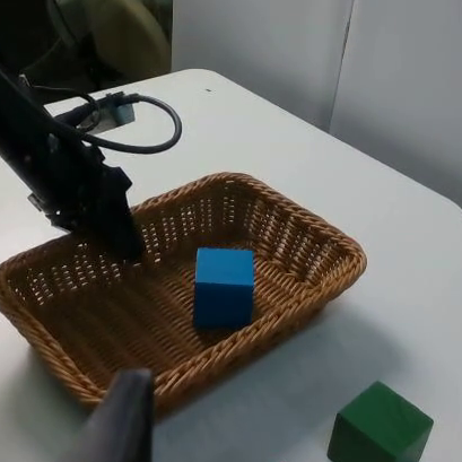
Input: Is it the blue cube @ 224,286 or the green cube @ 380,433 that's closer to the camera?
Output: The green cube.
Input: how wide the blue cube @ 224,286 is?
Output: 5.0 centimetres.
Input: Give the true size of the blue cube @ 224,286 along its longest axis.
Output: 7.2 centimetres.
